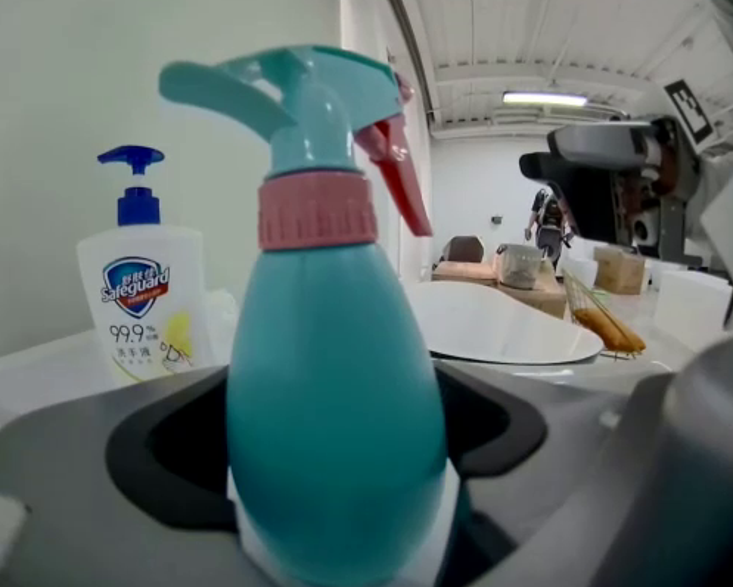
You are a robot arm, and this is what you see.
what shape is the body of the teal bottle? rounded teardrop, narrower at the top
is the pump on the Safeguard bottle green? No, the pump on the Safeguard bottle is blue.
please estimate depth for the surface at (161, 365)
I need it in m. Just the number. 0.111
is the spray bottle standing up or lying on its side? It's standing upright between the gripper's jaws.
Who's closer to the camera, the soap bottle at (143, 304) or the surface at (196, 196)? soap bottle at (143, 304)
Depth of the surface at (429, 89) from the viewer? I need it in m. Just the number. 2.076
